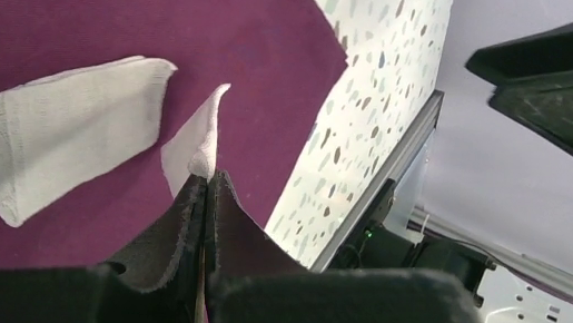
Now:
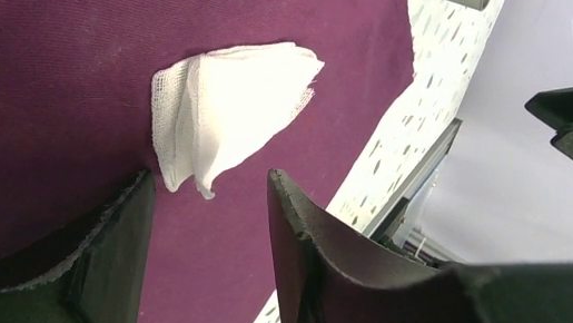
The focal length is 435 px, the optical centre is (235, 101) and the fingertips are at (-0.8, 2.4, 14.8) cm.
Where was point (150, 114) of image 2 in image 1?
out of view
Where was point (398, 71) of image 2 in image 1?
[323, 59]
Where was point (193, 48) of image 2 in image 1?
out of view
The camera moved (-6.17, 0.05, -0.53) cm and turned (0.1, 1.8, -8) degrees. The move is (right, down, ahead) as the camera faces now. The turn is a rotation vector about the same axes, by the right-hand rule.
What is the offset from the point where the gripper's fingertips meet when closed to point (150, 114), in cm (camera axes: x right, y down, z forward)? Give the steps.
In image 1: out of view, so can't triangulate
Depth ~ 13.4 cm
Right of the camera = (x - centre x) * depth / focal length = (150 - 235) * 13.4 / 435 = -2.6 cm
Down from the camera = (y - centre y) * depth / focal length = (114 - 101) * 13.4 / 435 = 0.4 cm
From the fingertips = (right, down, depth) - fingertips = (-2.6, 0.4, 13.4) - (-0.8, 2.4, 14.8) = (-1.8, -2.0, -1.4) cm
Is that point where the fingertips would close? no
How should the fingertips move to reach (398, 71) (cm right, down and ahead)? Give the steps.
In image 1: (323, 59)
Lens distortion: small
Corrected for the turn = (323, 59) rotated by (-0.1, -1.8, 8) degrees = (314, 72)
Parallax in x = 314 - 398 = -84 px
Pixels from centre = 314 - 235 = 79 px
Depth = (focal length * move right - pixels from centre * move ahead) / parallax = (435 * (-6.17) - 79 * (-0.53)) / (-84) = (-2683.95 - (-41.87)) / (-84) = -2642.08 / (-84) = 31.5 cm
Right of the camera = (x - centre x) * depth / focal length = (398 - 235) * 31.5 / 435 = 11.8 cm
Down from the camera = (y - centre y) * depth / focal length = (71 - 101) * 31.5 / 435 = -2.2 cm
From the fingertips = (right, down, depth) - fingertips = (11.8, -2.2, 31.5) - (-0.8, 2.4, 14.8) = (12.6, -4.6, 16.7) cm
Is that point where the fingertips would close? no
